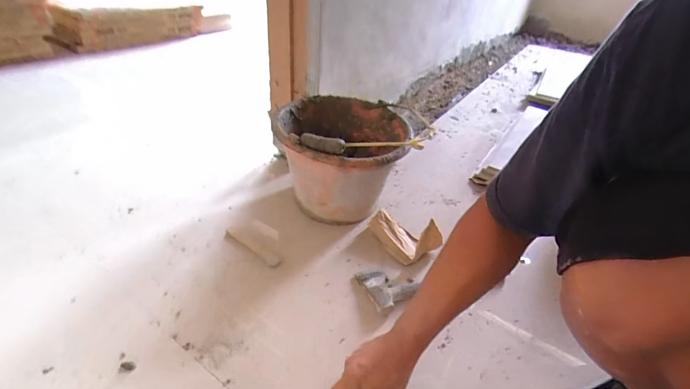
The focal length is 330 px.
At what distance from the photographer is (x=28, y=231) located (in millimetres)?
655

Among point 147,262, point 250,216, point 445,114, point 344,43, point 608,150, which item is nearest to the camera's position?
point 608,150

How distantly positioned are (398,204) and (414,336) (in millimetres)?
416

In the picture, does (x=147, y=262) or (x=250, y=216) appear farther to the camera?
(x=250, y=216)

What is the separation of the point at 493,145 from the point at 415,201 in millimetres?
447

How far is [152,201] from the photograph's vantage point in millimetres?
721

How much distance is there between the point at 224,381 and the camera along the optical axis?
0.45 meters

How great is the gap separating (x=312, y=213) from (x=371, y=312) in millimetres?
257

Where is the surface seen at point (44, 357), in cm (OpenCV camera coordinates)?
(-40.8, 22.1, 45.1)

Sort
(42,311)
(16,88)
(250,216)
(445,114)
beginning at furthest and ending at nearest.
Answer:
(16,88)
(445,114)
(250,216)
(42,311)

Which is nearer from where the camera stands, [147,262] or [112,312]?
[112,312]

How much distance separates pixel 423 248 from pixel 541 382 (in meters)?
0.27

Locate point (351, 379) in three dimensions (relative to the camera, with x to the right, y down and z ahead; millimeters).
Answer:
(7, 220, 397)

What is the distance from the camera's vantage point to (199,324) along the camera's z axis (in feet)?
1.67

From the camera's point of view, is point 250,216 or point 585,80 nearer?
point 585,80

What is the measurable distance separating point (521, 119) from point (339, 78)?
0.73 m

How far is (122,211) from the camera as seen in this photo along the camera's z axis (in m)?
0.69

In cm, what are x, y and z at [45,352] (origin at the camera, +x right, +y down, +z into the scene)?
(-41.1, 21.6, 45.6)

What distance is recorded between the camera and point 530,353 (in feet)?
1.69

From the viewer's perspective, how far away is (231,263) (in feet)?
1.97

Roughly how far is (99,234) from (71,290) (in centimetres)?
13.5

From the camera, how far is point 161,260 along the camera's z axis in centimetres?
60.2

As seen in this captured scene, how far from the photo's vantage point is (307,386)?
456 mm
